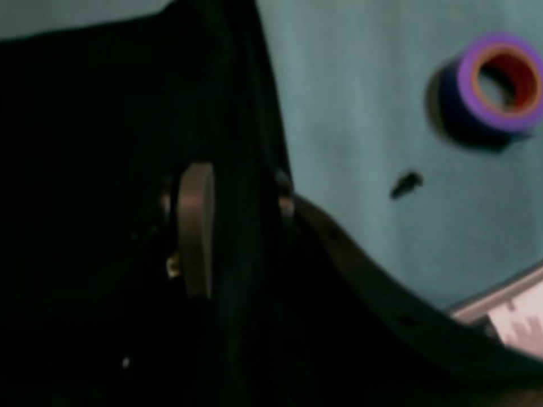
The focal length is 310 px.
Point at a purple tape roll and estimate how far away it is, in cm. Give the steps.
Location: (500, 51)
Edges: (465, 125), (535, 51)
Size in pixels = √((535 − 465)² + (125 − 51)²) = 102 px
Actual size ≈ 5.1 cm
Distance from the camera = focal length × actual size ÷ size in pixels = 310 × 5.1 ÷ 102 = 15.5 cm
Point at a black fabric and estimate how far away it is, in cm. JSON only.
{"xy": [35, 130], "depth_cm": 15.9}
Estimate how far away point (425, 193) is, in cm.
16.7
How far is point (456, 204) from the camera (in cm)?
16.6
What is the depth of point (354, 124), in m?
0.173
